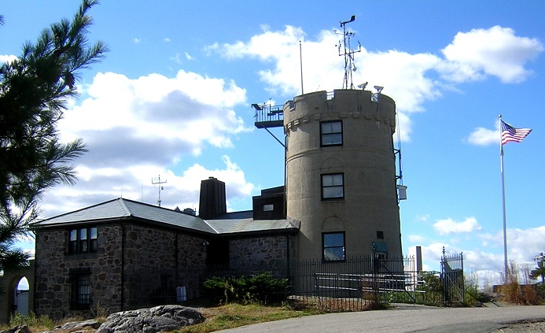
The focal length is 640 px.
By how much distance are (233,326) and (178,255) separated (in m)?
9.83

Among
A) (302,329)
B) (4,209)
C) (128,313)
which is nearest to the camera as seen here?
(4,209)

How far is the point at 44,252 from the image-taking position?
2755 cm

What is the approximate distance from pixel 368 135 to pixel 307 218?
483cm

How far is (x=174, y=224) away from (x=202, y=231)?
1946 mm

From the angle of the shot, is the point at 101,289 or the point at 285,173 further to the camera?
the point at 285,173

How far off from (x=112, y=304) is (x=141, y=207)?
5.13m

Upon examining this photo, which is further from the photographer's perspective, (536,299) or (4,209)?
(536,299)

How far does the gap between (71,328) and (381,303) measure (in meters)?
10.5

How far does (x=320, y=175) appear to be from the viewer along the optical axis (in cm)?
2984

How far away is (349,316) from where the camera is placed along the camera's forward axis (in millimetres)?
19362

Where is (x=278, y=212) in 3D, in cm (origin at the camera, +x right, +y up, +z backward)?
(31, -230, -3183)

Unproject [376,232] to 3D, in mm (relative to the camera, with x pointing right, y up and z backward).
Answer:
(4733, -3012, -29279)

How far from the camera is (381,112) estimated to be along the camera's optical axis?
101 feet

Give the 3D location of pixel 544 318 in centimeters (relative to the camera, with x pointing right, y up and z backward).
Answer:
(696, -388, -1643)

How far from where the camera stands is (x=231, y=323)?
1949 centimetres

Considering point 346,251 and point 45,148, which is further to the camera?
point 346,251

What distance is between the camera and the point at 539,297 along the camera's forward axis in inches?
938

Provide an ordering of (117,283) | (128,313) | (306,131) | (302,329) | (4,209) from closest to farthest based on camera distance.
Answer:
(4,209), (302,329), (128,313), (117,283), (306,131)

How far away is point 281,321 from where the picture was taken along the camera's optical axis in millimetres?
19287

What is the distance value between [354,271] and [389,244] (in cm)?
267

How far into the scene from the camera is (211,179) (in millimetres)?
34568

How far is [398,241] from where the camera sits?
100 feet
